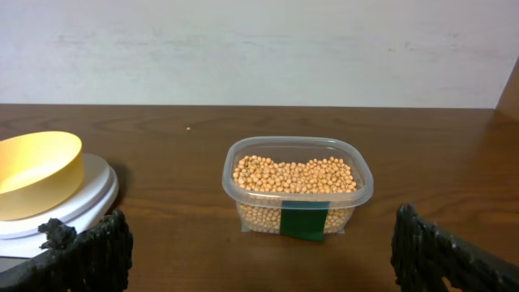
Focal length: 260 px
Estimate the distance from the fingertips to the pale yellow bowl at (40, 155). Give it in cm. 35.5 cm
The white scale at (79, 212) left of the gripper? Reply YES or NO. YES
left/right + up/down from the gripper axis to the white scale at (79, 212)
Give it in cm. 19.1 cm to the left, 11.1 cm down
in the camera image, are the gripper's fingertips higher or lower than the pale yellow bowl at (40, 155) lower
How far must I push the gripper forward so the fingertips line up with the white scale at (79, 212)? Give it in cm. 15.1 cm
